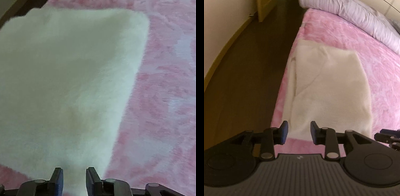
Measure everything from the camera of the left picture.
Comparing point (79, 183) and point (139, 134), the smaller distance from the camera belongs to point (79, 183).
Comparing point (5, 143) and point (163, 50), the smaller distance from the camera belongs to point (5, 143).
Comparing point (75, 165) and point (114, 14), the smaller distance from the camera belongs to point (75, 165).
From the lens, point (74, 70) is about 26cm away.
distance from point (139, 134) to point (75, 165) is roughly 10cm
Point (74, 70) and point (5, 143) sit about 13cm from each other.
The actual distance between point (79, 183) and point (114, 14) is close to 28cm.
